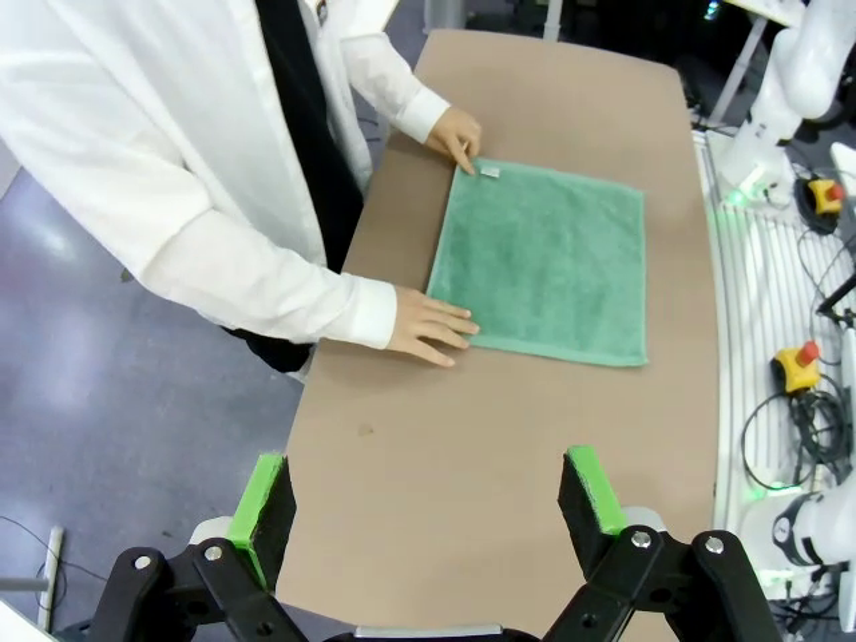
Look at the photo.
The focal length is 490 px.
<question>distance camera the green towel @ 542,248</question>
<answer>The depth is 29 inches.</answer>
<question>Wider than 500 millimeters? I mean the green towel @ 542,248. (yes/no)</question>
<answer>no</answer>
